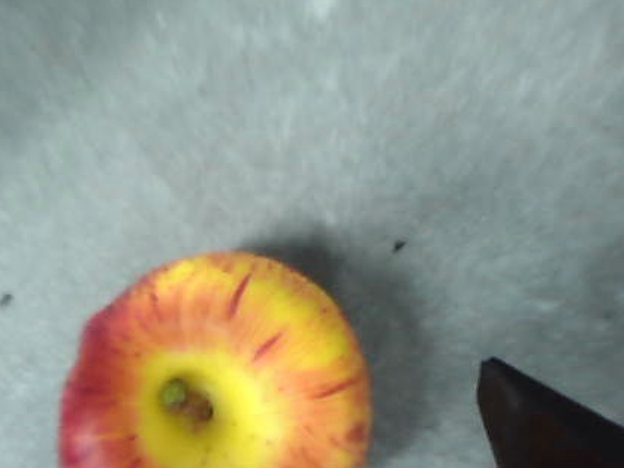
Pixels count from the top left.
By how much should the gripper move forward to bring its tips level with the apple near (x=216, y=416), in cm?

1.1 centimeters

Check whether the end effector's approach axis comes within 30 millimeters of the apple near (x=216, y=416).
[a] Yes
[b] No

[a] Yes

